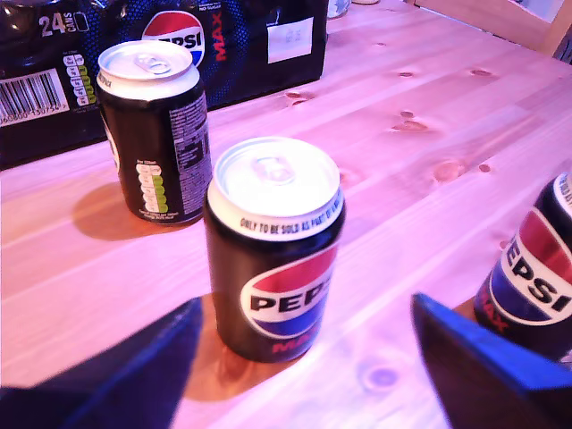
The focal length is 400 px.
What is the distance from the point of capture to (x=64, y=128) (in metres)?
0.344

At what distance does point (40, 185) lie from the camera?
1.068 feet

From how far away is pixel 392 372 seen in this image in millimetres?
233

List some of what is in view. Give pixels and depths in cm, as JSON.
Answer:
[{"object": "text-side can", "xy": [536, 269], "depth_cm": 20.2}, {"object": "shrink-wrapped black multipack", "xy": [54, 80], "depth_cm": 32.0}, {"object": "logo can", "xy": [273, 251], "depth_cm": 16.2}]

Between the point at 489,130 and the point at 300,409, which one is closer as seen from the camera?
the point at 300,409

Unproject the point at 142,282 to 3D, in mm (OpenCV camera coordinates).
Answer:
(-98, 42, 265)

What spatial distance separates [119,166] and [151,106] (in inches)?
2.32

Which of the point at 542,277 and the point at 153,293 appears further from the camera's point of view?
the point at 153,293

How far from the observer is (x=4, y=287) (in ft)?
0.837

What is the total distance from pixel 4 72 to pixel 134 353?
0.301m

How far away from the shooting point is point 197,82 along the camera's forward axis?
0.819 feet

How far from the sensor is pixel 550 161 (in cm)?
40.5

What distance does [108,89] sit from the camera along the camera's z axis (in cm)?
23.2

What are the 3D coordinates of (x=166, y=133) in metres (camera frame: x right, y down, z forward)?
(-0.076, -0.052, 0.246)

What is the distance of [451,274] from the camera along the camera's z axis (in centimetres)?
28.9

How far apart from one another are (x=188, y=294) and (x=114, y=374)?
17.9 cm

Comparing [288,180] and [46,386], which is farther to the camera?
[288,180]

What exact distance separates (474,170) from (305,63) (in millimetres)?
224
